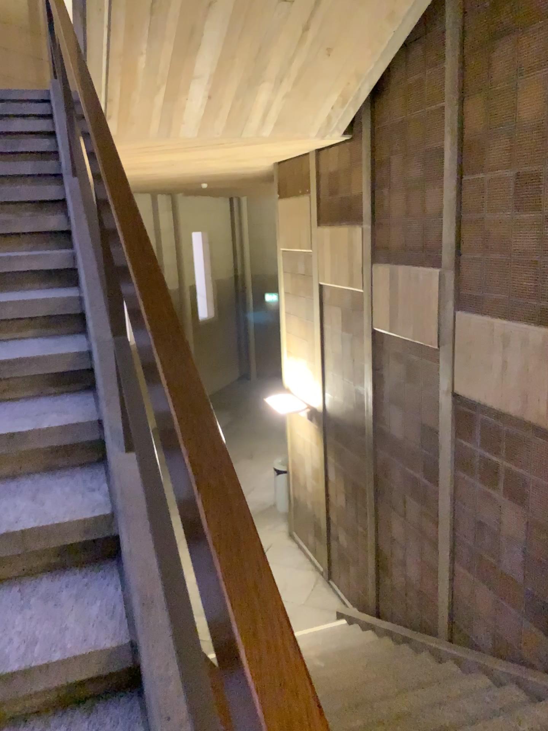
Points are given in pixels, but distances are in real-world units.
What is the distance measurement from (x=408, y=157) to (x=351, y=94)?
722 mm

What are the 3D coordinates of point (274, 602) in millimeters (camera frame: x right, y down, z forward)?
(1, 197, 490)

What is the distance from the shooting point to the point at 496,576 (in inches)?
163

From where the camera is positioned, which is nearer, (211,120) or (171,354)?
(171,354)

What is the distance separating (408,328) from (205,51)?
8.19ft

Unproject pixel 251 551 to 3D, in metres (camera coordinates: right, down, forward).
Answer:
(-0.02, 0.16, 0.52)

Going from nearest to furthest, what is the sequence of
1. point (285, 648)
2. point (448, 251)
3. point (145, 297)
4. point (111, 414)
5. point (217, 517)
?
point (285, 648)
point (217, 517)
point (145, 297)
point (111, 414)
point (448, 251)

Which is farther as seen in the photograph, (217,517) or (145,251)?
(145,251)

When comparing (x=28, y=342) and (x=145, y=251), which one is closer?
(x=145, y=251)

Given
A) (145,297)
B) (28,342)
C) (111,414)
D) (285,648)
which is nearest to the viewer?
(285,648)

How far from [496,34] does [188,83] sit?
6.70ft

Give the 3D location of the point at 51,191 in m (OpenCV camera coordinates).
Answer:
(-1.17, -0.88, 3.23)

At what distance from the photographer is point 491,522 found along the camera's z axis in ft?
13.7

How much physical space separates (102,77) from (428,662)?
4.80 m

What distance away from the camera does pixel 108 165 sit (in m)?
1.25

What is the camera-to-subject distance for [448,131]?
405cm

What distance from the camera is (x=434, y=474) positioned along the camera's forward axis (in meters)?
4.84

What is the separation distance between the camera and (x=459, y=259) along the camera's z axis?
4168 mm

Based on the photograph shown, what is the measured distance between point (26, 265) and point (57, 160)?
41.4 inches

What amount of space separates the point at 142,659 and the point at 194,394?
827 mm

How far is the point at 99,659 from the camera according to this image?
4.52ft

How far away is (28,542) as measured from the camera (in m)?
1.59

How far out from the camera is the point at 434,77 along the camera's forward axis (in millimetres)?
4211
